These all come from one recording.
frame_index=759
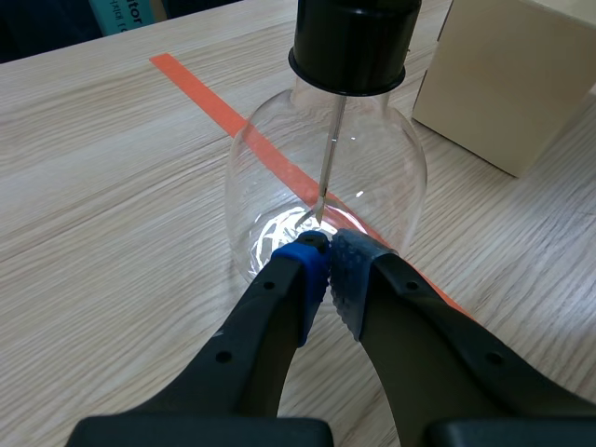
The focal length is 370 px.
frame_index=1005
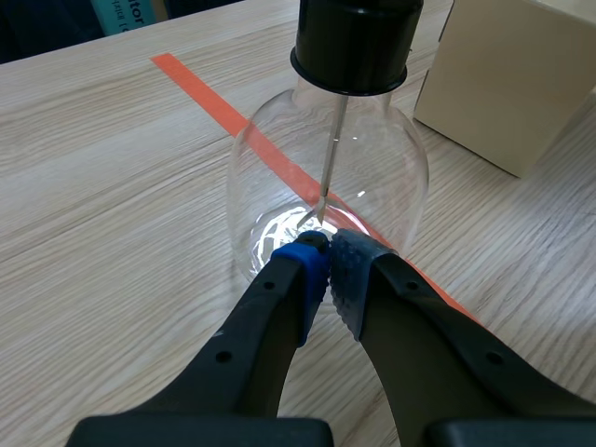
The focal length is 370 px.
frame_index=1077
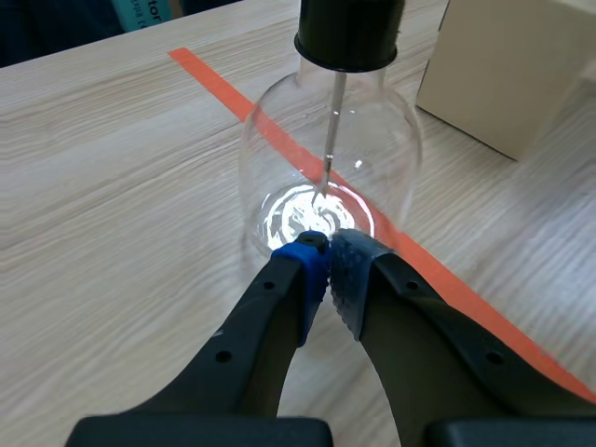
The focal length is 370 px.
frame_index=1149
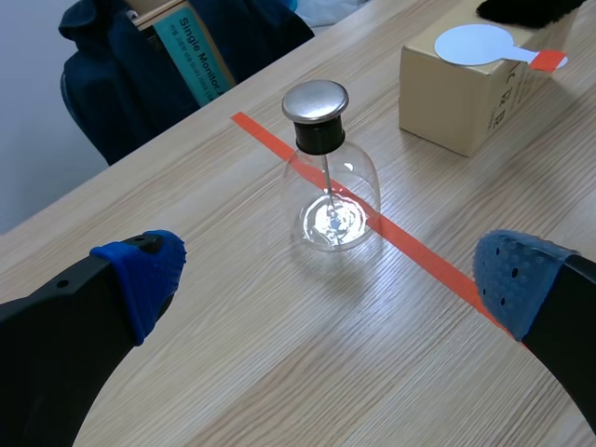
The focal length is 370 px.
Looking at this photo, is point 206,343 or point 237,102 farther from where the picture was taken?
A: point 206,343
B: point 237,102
B

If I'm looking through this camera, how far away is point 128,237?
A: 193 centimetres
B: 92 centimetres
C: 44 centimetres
C

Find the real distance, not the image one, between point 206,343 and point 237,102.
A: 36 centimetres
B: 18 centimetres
A

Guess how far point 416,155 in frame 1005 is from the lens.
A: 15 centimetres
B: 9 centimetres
A

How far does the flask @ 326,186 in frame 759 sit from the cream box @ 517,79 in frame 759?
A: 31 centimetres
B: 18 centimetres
B

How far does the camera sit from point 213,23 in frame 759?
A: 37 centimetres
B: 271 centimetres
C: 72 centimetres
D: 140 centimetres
A

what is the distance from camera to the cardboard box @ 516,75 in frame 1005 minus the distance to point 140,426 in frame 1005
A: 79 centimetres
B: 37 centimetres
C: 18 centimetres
C

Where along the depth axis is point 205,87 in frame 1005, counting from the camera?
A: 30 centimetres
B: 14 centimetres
A

